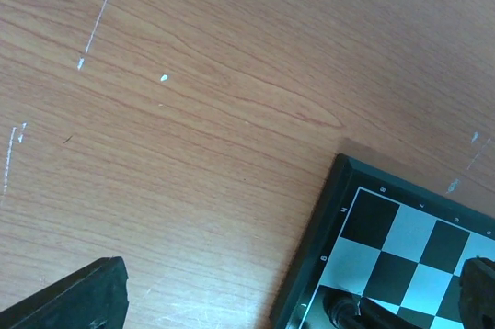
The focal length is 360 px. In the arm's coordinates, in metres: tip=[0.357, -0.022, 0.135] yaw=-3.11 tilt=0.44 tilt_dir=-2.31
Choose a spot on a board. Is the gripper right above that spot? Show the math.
Board: at (387, 241)
Where the gripper would land: (228, 185)
Gap right in the picture ≈ 0.097 m
Gap up in the picture ≈ -0.040 m
Picture right, in the arm's axes = (cos(yaw), sin(yaw)) = (cos(-3.11), sin(-3.11)) = (-1.000, -0.032)
Picture up, in the arm's axes = (-sin(yaw), cos(yaw)) = (0.032, -1.000)
Move = gap right · picture right + gap up · picture up = 0.097 · (-1.000, -0.032) + (-0.040) · (0.032, -1.000) = (-0.098, 0.037) m
Goal = tip + move = (0.357, -0.022) + (-0.098, 0.037) = (0.259, 0.015) m
Length of the move = √((-0.098)² + 0.037²) = 0.105 m
Lined up (within 0.02 m)? 0.105 ≥ 0.02, so no
